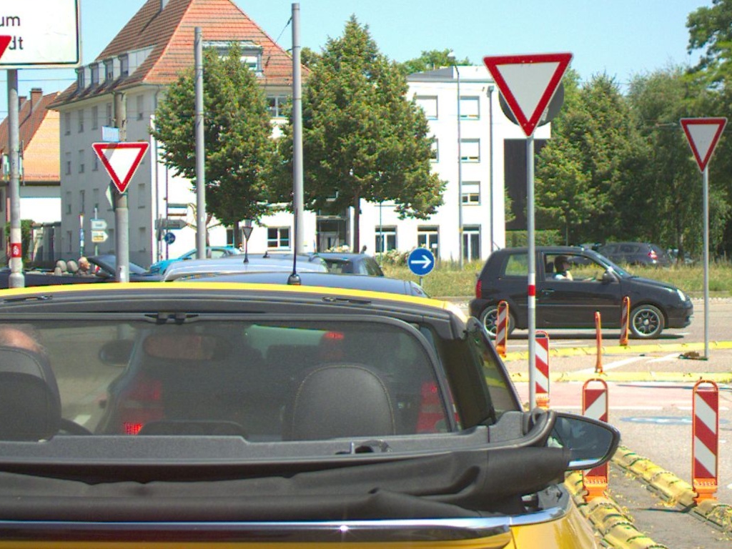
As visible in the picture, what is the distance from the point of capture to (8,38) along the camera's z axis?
21288 millimetres

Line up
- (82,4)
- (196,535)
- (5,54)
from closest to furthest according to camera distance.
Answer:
(196,535) → (5,54) → (82,4)

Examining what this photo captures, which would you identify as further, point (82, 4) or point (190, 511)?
point (82, 4)

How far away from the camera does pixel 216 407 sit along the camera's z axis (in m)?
4.62

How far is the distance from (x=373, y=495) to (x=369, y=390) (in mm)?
898

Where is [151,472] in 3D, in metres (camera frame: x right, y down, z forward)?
(-0.34, 0.32, 3.93)

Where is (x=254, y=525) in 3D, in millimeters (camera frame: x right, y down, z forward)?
(-166, 370, 3627)

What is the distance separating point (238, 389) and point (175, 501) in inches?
35.0

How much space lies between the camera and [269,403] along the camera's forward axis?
4645 mm

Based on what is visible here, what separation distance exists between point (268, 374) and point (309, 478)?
32.7 inches

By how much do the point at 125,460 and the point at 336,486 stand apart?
35.1 inches

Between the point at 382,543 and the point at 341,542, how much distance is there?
0.07 m

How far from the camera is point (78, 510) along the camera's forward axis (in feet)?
12.2

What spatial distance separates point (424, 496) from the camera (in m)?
3.78

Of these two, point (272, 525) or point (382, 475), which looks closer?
point (272, 525)

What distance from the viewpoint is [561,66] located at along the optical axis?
21.5 metres

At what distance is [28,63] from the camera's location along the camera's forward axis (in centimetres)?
2541

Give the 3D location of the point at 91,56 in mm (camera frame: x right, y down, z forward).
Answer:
(-2863, -2261, 25531)

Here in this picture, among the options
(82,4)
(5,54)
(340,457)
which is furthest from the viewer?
(82,4)

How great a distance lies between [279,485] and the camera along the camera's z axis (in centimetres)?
381

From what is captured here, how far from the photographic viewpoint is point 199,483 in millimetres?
3789

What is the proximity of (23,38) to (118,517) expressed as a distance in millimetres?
17950

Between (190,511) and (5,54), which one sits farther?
(5,54)
